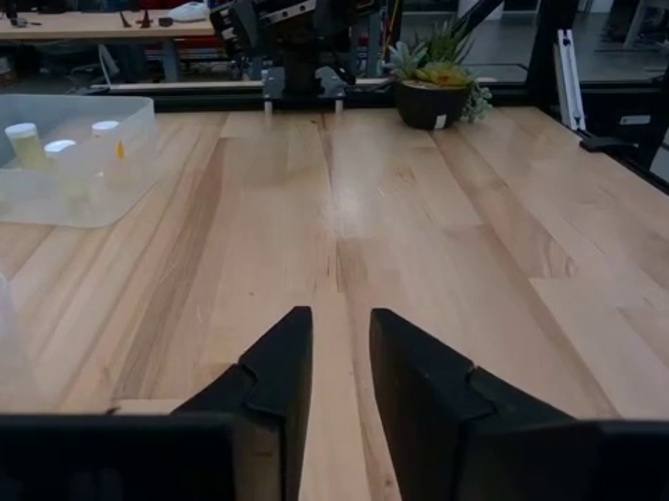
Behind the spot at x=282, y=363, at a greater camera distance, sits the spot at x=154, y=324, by 22.0 centimeters.
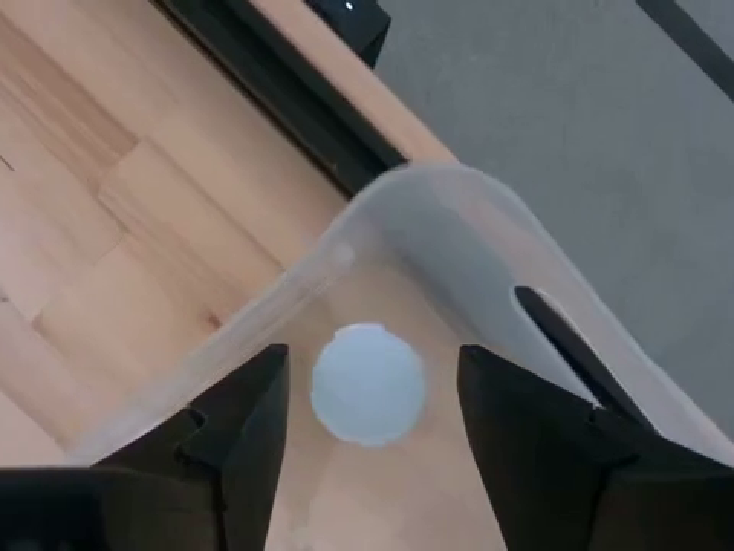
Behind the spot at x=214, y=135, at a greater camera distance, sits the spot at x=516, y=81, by 90.3 centimeters.
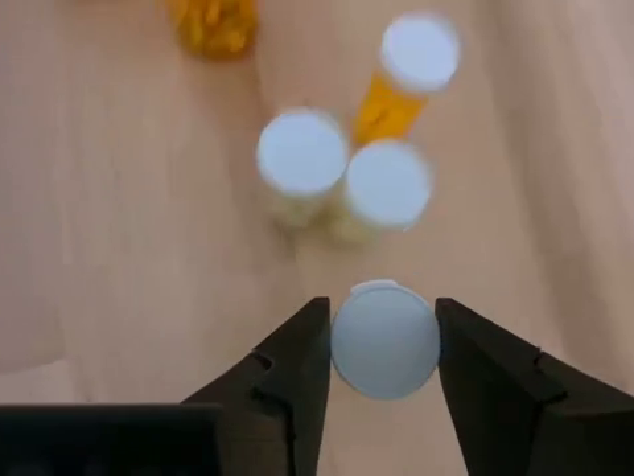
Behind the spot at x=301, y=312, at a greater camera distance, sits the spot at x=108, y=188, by 8.7 centimeters.
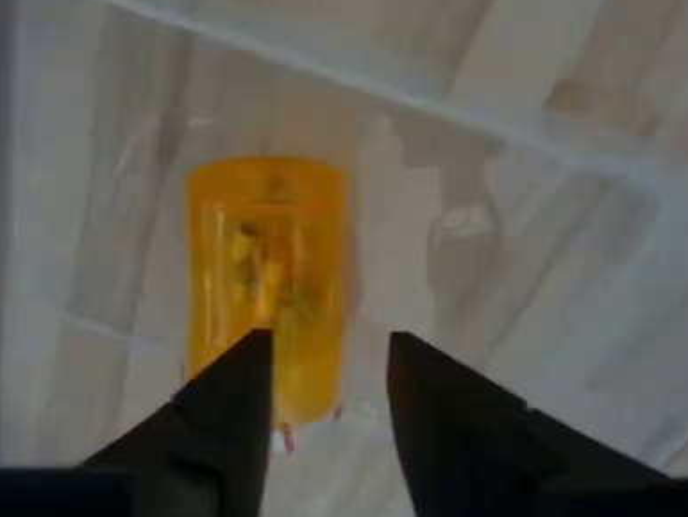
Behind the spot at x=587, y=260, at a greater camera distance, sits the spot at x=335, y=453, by 5.1 centimeters.
